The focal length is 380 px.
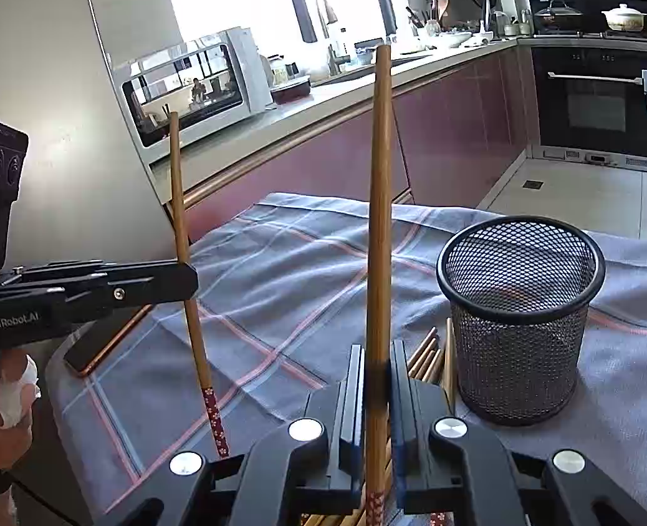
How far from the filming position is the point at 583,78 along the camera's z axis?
159.7 cm

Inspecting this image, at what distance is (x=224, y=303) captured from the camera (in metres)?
0.408

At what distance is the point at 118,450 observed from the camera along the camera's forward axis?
0.882ft

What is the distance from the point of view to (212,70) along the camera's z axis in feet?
2.734

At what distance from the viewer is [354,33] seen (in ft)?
6.288

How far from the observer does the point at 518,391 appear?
0.594 ft

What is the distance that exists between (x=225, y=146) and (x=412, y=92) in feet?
2.317

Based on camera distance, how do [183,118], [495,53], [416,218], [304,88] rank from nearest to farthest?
[416,218] < [183,118] < [304,88] < [495,53]

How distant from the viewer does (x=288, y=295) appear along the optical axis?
0.379 meters

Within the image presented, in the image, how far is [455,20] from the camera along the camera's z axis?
2.045 meters

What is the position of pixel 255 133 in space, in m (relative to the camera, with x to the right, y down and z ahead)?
(-0.150, -0.273, 0.777)

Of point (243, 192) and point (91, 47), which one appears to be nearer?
point (91, 47)

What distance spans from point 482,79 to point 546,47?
656 millimetres

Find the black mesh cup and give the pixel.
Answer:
[521,317]

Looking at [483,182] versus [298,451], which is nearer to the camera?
[298,451]

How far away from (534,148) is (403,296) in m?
2.300

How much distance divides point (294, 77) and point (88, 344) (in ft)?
4.559

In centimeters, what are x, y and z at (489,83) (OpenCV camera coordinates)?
(78.6, -88.2, 159.3)
